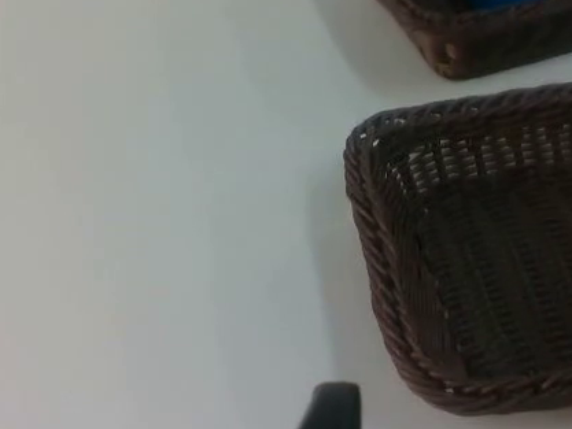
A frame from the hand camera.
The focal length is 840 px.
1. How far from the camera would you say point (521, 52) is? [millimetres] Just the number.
565
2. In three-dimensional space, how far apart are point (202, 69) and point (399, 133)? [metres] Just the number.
0.199
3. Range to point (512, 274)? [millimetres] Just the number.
454
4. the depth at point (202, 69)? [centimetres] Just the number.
61.6
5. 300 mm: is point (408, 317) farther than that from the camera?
Yes
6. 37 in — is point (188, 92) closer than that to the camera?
Yes
